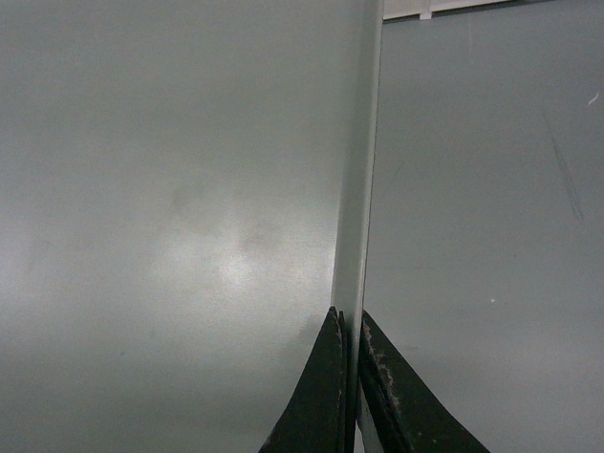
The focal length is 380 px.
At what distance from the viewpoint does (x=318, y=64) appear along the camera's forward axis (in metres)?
0.141

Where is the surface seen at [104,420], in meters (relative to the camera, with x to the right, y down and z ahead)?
(-0.058, 0.057, 0.110)

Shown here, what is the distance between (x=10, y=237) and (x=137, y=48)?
8.9 cm

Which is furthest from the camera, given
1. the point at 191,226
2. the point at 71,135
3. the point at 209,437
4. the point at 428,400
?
the point at 71,135

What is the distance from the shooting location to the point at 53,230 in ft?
0.444

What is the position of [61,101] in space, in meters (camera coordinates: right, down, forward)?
(-0.098, -0.051, 0.157)

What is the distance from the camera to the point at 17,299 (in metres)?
0.129

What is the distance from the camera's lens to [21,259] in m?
0.134

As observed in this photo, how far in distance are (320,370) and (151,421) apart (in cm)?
6.3

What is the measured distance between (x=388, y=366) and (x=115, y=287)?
3.60 inches

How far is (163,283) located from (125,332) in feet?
0.061

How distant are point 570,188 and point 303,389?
47.21 inches

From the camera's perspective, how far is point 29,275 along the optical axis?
13.1 centimetres

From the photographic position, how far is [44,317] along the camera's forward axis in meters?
0.124

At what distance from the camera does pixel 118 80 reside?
0.154 metres

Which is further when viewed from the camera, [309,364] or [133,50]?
[133,50]

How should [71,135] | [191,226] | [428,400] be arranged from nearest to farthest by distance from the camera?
[428,400]
[191,226]
[71,135]

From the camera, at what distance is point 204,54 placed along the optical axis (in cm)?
15.1

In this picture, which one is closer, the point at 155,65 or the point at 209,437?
the point at 209,437

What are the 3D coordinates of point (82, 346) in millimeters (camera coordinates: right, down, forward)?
(-68, 37, 118)

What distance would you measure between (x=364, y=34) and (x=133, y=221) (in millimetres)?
105

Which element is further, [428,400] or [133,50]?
[133,50]

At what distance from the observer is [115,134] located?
0.145 meters
